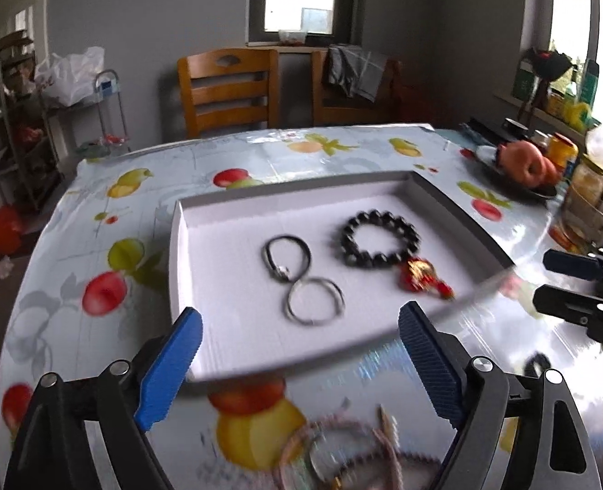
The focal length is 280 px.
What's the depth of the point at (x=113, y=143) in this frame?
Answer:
The distance between the lens and the point at (x=113, y=143) is 84.0 cm.
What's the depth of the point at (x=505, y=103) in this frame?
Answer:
The distance between the lens and the point at (x=505, y=103) is 76.9 cm.
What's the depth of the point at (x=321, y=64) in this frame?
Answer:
The distance between the lens and the point at (x=321, y=64) is 95.0 cm.
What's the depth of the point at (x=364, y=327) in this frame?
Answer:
The distance between the lens and the point at (x=364, y=327) is 20.7 cm.
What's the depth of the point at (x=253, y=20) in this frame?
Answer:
The distance between the lens and the point at (x=253, y=20) is 93.5 cm.
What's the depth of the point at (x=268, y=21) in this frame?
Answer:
The distance between the lens and the point at (x=268, y=21) is 96.9 cm.
